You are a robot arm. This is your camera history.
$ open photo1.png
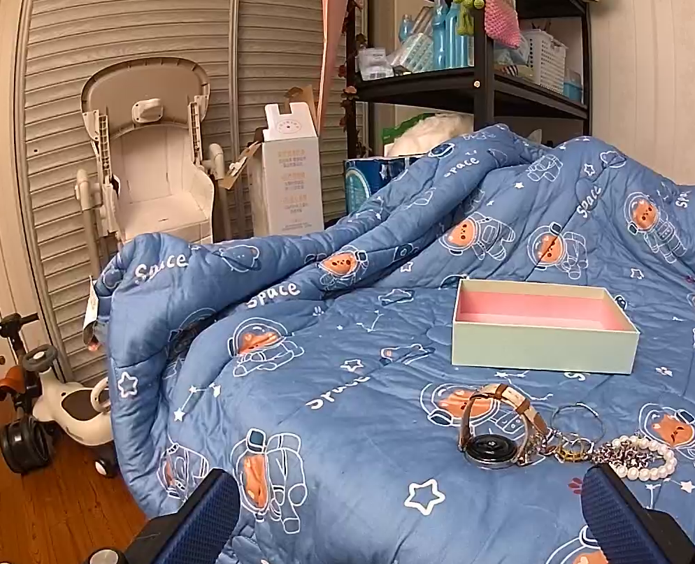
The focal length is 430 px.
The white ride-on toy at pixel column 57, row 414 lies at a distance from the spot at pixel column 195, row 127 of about forty-three inches.
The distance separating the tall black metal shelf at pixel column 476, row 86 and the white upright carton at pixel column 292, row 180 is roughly nineteen inches.
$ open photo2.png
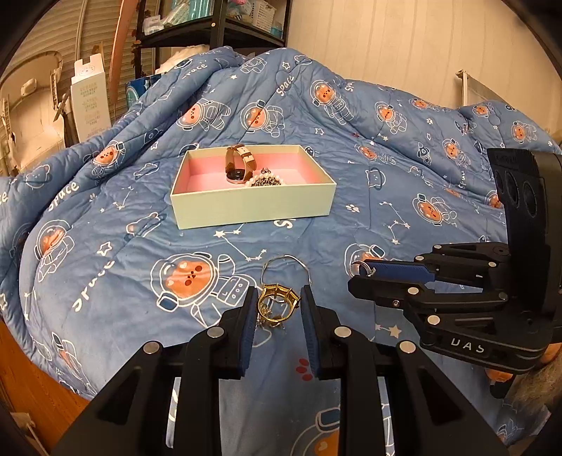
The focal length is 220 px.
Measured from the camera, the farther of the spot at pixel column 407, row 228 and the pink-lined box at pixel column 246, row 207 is the spot at pixel column 407, row 228.
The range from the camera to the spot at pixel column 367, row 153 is nineteen inches.
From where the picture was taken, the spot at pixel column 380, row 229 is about eleven inches away.
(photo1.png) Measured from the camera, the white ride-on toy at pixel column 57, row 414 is forty-five inches away.
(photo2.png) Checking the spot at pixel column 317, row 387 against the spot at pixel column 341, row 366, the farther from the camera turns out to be the spot at pixel column 317, row 387.
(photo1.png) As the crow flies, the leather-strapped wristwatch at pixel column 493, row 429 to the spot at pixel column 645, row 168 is twenty-five inches.
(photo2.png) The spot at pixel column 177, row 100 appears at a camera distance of fourteen inches.
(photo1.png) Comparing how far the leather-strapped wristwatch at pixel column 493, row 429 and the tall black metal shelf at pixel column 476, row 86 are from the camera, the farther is the tall black metal shelf.
